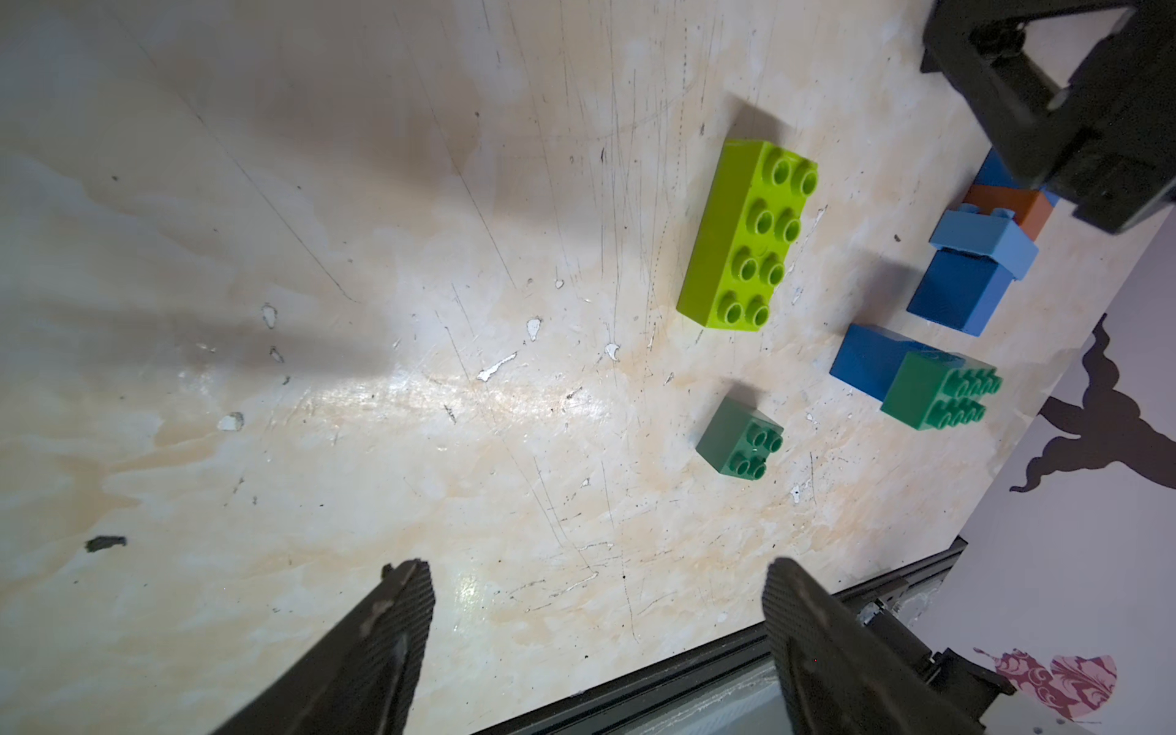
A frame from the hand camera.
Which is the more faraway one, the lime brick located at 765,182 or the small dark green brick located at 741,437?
small dark green brick
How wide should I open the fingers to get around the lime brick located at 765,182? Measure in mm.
36
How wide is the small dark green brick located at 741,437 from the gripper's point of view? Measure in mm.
34
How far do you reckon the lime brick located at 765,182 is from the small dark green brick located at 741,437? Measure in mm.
111
